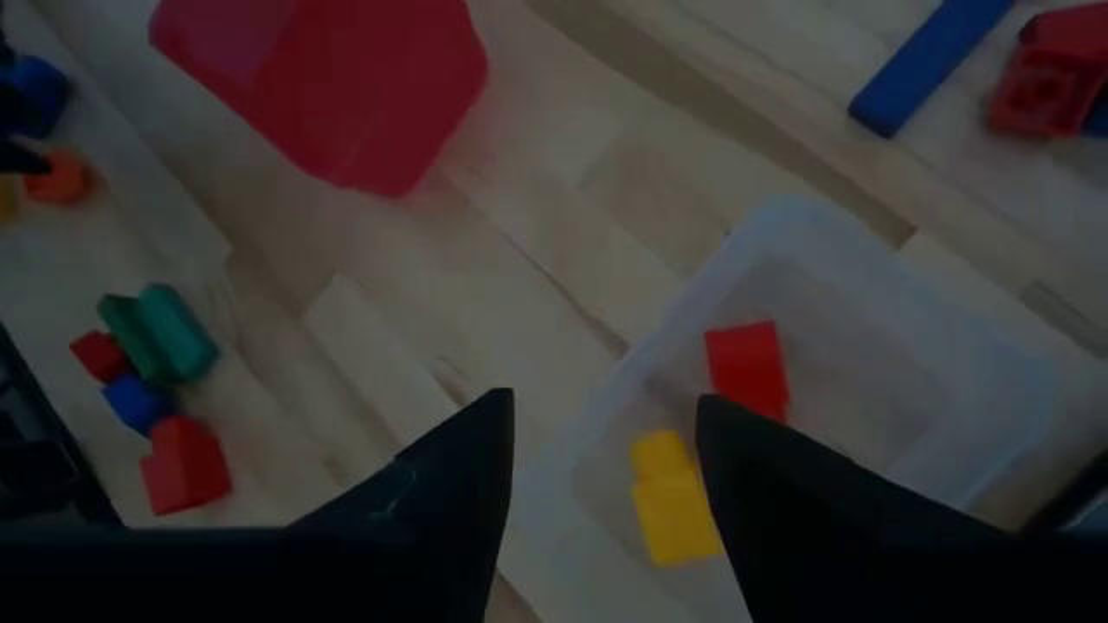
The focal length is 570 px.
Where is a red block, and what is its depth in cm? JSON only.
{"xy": [745, 367], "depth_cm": 25.3}
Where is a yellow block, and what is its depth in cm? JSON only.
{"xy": [667, 495], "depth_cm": 25.9}
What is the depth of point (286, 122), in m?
0.387
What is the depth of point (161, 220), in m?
0.415
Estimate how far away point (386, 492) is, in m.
0.065
